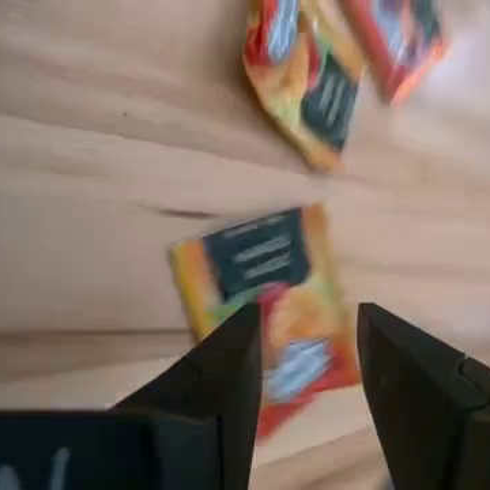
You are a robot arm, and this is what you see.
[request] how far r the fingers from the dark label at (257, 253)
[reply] 5.6 cm
